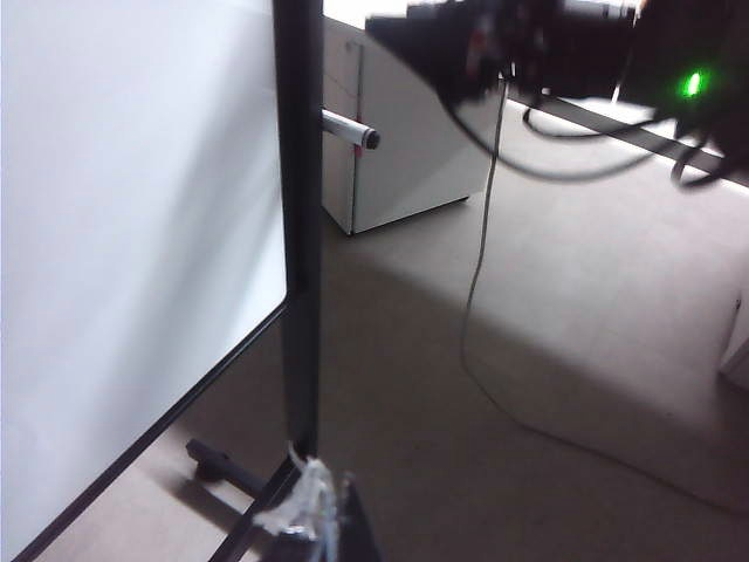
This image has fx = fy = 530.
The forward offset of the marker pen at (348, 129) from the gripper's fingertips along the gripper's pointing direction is 37 centimetres.
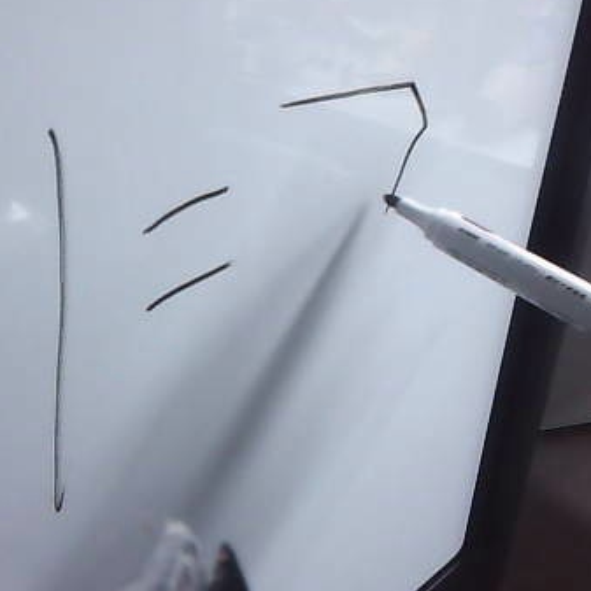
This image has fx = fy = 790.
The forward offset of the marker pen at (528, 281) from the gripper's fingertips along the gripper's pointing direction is 17 centimetres.
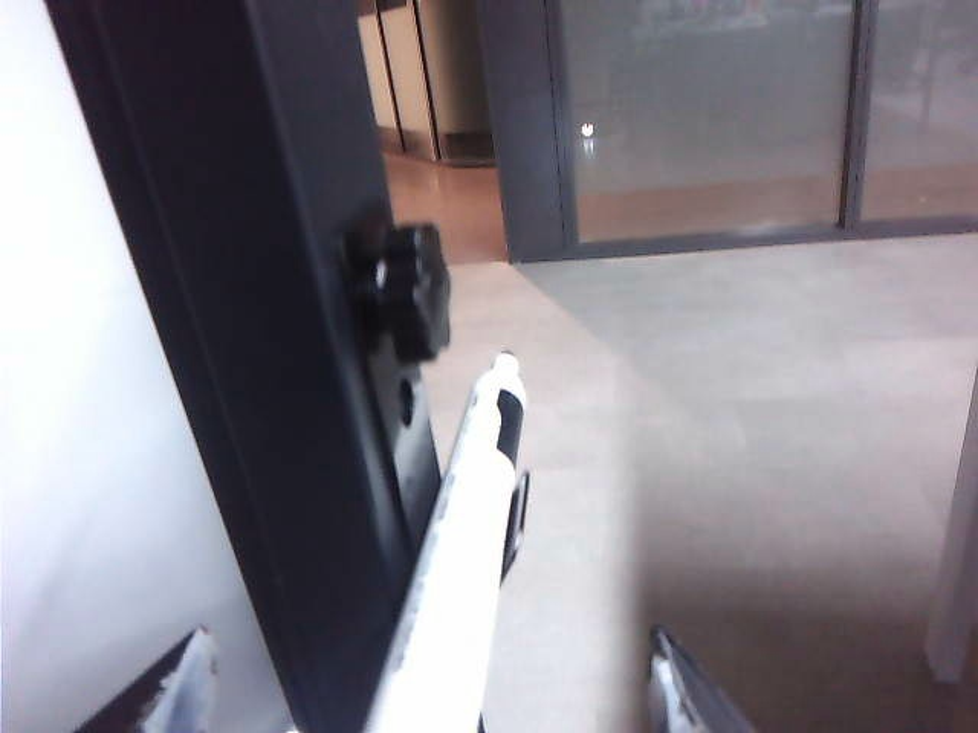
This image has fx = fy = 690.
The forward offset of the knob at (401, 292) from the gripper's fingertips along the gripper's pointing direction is 3 centimetres.
